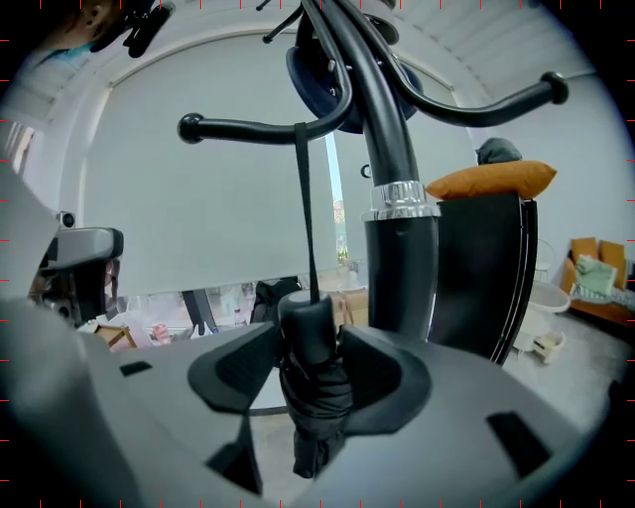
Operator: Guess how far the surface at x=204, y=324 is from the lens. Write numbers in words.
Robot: six hundred sixty-six millimetres
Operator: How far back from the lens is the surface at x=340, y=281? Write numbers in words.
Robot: one thousand one hundred seventy-eight millimetres
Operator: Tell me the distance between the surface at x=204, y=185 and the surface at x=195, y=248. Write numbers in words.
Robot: three hundred two millimetres
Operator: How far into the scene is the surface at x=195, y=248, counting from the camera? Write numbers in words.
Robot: six hundred seven millimetres
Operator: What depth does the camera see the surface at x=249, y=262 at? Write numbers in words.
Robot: six hundred seventy-one millimetres
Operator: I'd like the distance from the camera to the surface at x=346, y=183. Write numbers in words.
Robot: six hundred ninety-seven millimetres
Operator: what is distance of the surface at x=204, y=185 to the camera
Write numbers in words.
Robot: five hundred seventy-seven millimetres
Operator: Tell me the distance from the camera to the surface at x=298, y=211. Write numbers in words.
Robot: six hundred eighty-four millimetres
